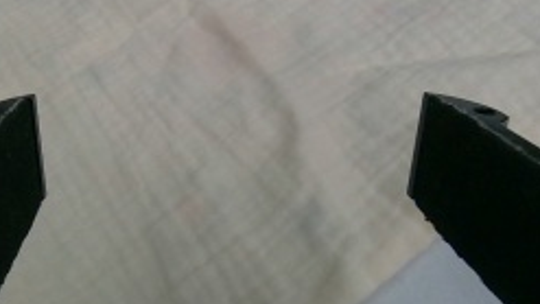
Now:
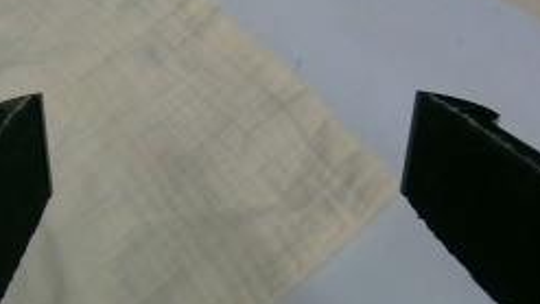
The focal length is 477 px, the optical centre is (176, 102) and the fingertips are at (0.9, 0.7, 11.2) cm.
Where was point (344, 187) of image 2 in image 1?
out of view
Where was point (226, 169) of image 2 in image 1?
[464, 16]
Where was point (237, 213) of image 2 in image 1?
[488, 56]
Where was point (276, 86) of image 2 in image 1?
out of view
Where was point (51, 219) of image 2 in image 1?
[263, 65]
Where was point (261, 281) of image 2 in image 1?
[536, 120]
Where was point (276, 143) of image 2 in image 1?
out of view
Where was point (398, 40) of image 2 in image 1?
out of view
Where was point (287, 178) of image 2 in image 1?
out of view
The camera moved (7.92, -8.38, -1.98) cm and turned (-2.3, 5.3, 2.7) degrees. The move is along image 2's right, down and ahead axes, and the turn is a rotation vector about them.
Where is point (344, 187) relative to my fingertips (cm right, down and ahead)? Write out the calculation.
Match in image 1: out of view, so can't triangulate
Depth ≈ 22.2 cm
Right of the camera = (x − centre x) × depth ÷ focal length = (344 − 176) × 22.2 ÷ 477 = 7.8 cm
Down from the camera = (y − centre y) × depth ÷ focal length = (187 − 102) × 22.2 ÷ 477 = 4.0 cm
From the fingertips = (right, down, depth) − fingertips = (7.8, 4.0, 22.2) − (0.9, 0.7, 11.2) = (6.9, 3.3, 11.0) cm
Would closing now pinch that exact spot? no
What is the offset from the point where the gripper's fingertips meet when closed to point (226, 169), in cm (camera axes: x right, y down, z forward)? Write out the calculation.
Match in image 1: (464, 16)
Lens distortion: small
Corrected for the turn = (464, 16) rotated by (2.3, -5.3, -2.7) degrees = (404, -11)
Parallax in y = -11 − 169 = -180 px
Pixels from centre = -11 − 102 = -113 px
Depth = (focal length × move down − pixels from centre × move ahead) ÷ parallax = (477 × (-8.38) − (-113) × (-1.98)) ÷ (-180) = (-3997.26 − 223.74) ÷ (-180) = -4221 ÷ (-180) = 23.4 cm
Right of the camera = (x − centre x) × depth ÷ focal length = (226 − 176) × 23.4 ÷ 477 = 2.5 cm
Down from the camera = (y − centre y) × depth ÷ focal length = (169 − 102) × 23.4 ÷ 477 = 3.3 cm
From the fingertips = (right, down, depth) − fingertips = (2.5, 3.3, 23.4) − (0.9, 0.7, 11.2) = (1.6, 2.6, 12.2) cm
Would closing now pinch that exact spot? no
